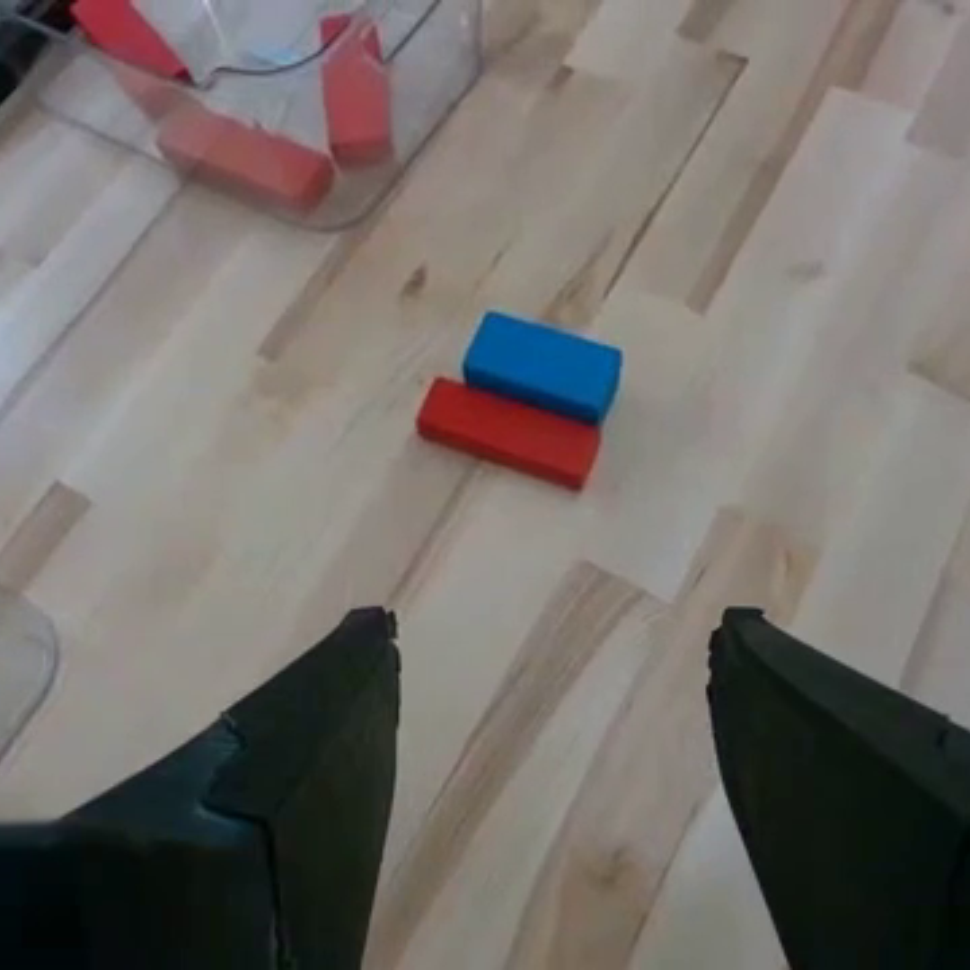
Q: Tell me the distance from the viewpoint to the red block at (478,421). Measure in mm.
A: 365 mm
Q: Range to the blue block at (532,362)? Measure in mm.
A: 358 mm
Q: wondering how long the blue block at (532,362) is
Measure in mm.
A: 63 mm
